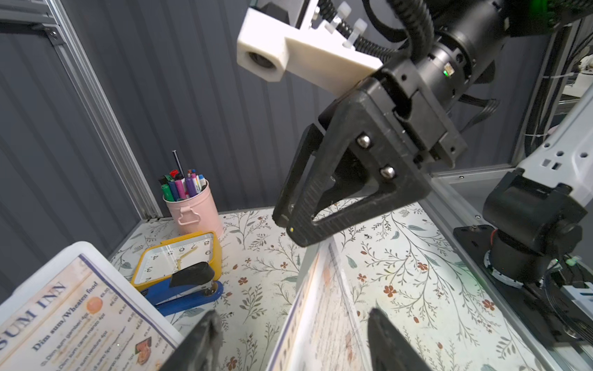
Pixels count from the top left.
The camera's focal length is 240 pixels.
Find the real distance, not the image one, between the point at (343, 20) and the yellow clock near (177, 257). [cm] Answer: about 45.9 cm
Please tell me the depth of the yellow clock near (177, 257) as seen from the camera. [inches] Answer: about 17.8 in
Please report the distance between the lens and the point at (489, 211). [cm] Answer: about 33.9 cm
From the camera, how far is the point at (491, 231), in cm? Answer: about 43.9 cm
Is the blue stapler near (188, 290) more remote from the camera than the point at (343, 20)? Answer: yes
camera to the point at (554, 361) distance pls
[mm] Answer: about 277 mm
